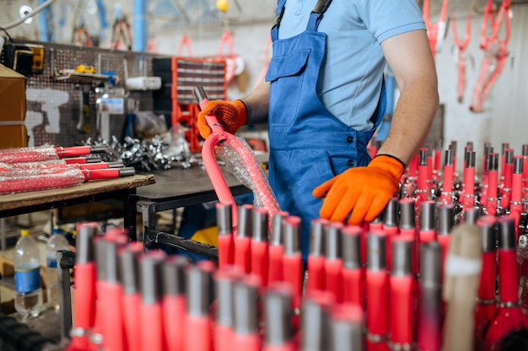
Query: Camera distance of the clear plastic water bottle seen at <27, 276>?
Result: around 9.6 feet
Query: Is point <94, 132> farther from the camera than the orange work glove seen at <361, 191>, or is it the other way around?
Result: point <94, 132>
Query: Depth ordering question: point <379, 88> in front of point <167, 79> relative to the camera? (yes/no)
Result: yes
